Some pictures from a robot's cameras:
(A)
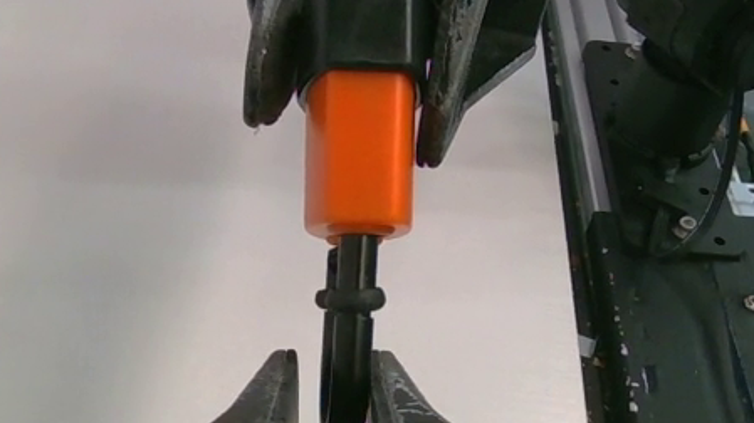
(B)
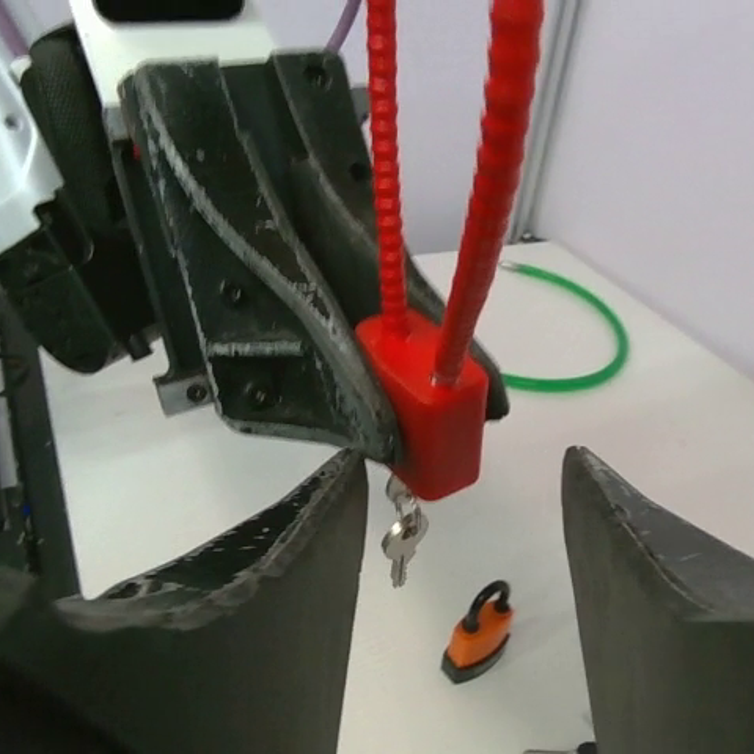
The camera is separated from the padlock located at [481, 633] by 41.1cm.
